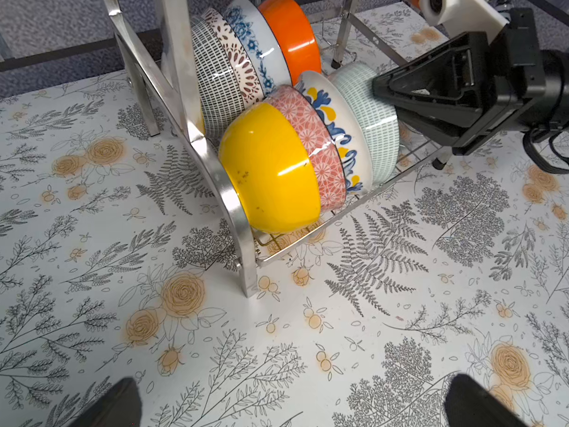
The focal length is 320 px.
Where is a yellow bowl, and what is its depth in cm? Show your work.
Pixel: (265, 161)
Edges: (243, 112), (297, 228)
Size in pixels = sqrt((297 - 243)^2 + (228 - 112)^2) = 128 px
Real size: about 9.7 cm
Distance = focal length * real size / size in pixels = 320 * 9.7 / 128 = 24.2 cm
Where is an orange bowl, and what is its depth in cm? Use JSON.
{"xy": [281, 10], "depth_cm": 31.0}
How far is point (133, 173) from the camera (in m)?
0.36
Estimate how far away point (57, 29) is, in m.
0.40
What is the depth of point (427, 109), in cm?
24.9
